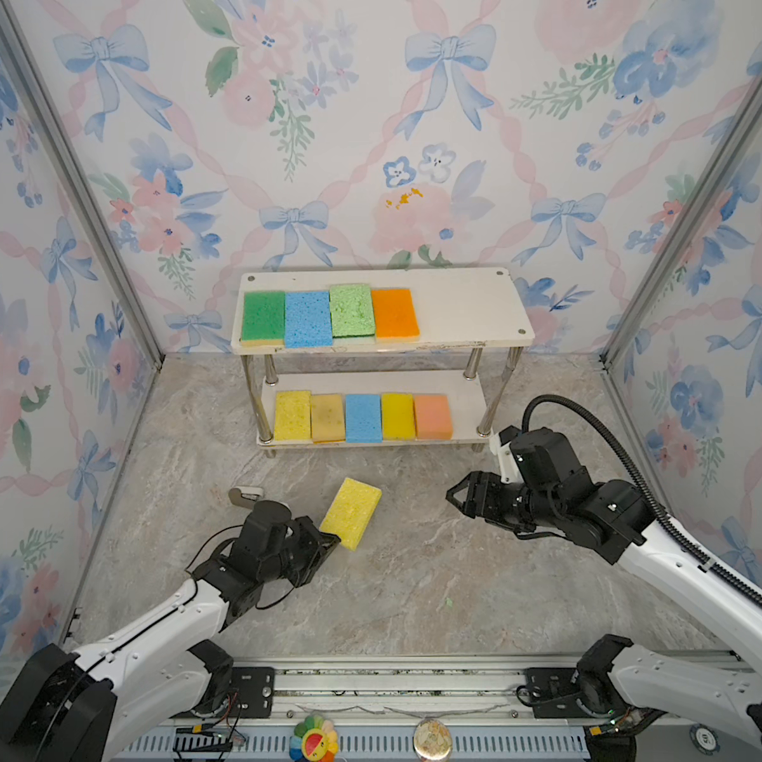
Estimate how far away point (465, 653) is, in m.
0.801
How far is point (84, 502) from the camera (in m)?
0.950
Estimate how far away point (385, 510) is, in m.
0.962
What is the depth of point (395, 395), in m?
1.039
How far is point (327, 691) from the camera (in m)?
0.769
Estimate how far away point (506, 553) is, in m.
0.906
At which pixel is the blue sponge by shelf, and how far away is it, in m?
(308, 319), 0.782 m
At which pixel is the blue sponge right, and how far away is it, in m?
(363, 413), 1.019 m
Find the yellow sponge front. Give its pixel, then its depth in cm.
(398, 420), 100.1 cm
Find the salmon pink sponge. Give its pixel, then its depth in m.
(433, 413), 1.012 m
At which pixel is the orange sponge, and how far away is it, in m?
(395, 319), 0.778 m
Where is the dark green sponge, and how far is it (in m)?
(263, 319), 0.770 m
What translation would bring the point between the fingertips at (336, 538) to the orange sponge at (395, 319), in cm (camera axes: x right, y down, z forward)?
10.0, -37.9, -7.1
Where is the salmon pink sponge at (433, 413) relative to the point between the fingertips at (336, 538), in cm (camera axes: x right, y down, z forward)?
19.9, -22.1, 16.3
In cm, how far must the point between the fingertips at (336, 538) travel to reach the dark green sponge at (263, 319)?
40.3
